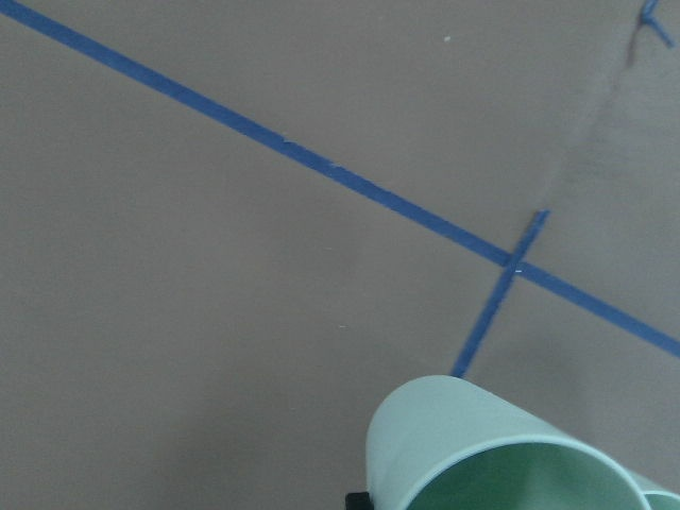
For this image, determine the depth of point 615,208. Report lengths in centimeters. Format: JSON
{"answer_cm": 34.8}
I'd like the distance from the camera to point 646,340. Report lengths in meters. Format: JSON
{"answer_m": 0.353}
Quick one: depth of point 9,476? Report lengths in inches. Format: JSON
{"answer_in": 12.0}
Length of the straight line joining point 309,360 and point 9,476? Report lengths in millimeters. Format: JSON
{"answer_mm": 199}
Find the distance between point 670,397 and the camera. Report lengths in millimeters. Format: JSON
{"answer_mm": 356}
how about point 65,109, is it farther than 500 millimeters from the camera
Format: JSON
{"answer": false}
